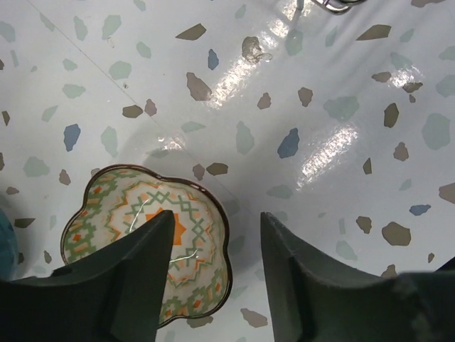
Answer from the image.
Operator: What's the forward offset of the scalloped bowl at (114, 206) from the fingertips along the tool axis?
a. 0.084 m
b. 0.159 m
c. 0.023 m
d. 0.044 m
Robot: c.
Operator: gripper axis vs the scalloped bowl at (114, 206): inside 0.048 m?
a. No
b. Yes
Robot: a.
